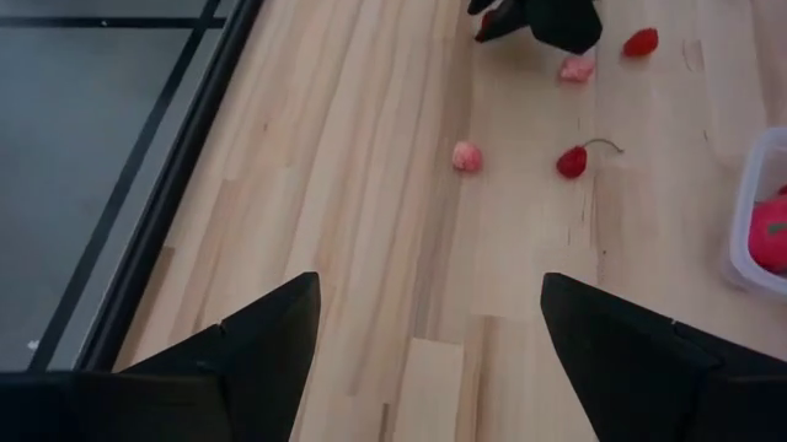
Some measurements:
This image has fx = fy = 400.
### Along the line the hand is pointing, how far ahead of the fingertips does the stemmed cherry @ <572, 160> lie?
About 237 millimeters.

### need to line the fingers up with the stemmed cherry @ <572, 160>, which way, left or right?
Right.

